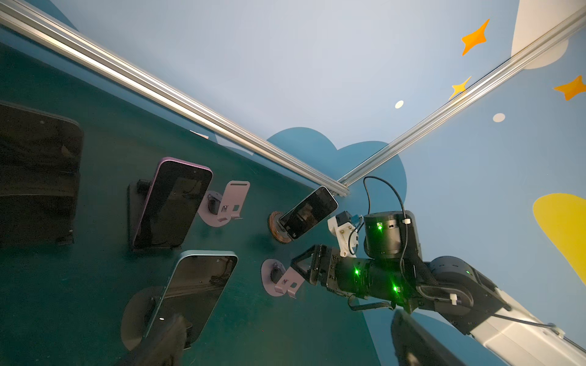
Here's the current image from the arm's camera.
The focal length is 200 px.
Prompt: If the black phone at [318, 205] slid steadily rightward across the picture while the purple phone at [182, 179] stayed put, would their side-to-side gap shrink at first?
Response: No.

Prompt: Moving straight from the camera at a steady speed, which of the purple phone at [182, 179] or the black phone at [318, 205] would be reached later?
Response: The black phone.

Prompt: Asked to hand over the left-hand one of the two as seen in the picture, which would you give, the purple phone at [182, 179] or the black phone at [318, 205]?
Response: The purple phone.

